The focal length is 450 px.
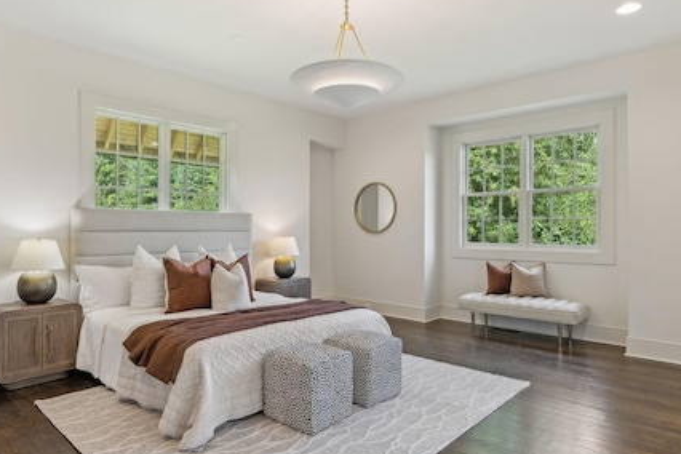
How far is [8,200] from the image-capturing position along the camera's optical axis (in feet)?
12.0

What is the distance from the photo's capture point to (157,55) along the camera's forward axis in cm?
437

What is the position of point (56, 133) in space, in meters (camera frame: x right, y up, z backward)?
(-2.57, 0.84, -3.95)

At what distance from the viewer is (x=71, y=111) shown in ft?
13.3

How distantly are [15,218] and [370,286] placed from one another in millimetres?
4565

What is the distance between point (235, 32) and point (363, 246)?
379 centimetres

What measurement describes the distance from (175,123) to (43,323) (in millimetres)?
2483

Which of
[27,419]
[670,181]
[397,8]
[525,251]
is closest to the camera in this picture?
[27,419]

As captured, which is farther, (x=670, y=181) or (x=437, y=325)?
(x=437, y=325)

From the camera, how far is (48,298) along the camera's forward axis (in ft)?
11.6

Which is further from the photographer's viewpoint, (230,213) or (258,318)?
(230,213)

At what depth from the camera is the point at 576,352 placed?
473cm

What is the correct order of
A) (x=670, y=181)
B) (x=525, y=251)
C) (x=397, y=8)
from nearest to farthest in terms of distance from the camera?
(x=397, y=8) < (x=670, y=181) < (x=525, y=251)

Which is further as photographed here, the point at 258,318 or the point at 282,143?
the point at 282,143

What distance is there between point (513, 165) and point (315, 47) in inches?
122

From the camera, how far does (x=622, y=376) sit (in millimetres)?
3974

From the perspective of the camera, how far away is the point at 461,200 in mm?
6356

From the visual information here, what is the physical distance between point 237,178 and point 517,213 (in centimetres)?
353

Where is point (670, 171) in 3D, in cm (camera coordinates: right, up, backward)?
(309, 51, -451)

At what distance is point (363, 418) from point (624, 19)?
12.3ft

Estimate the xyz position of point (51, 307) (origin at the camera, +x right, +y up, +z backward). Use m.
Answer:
(-2.32, -0.65, -3.46)

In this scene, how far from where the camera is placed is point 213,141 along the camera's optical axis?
17.6ft

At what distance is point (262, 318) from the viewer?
10.8 feet
